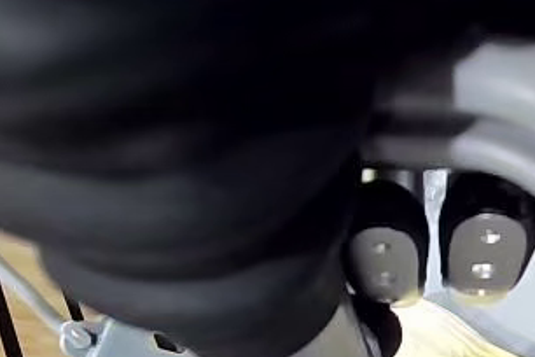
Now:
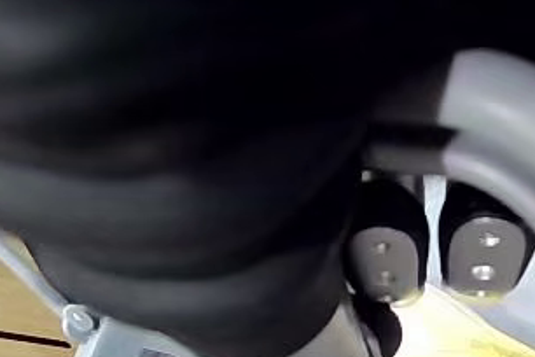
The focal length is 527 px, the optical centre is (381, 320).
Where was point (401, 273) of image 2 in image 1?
on the gripper
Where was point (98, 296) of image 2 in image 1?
on the gripper
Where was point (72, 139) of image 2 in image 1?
on the gripper
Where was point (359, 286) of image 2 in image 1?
on the gripper
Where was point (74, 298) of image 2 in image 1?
on the gripper
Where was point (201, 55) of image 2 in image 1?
on the gripper
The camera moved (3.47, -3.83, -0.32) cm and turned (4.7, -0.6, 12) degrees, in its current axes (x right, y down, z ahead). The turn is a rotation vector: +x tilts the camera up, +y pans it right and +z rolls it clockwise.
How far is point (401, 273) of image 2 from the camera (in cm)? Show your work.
Same point in image 1: it moves with the camera, so can't triangulate
Depth by eye ≈ 9.4 cm
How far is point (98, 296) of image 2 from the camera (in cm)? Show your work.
Same point in image 1: it moves with the camera, so can't triangulate
Depth by eye ≈ 6.7 cm
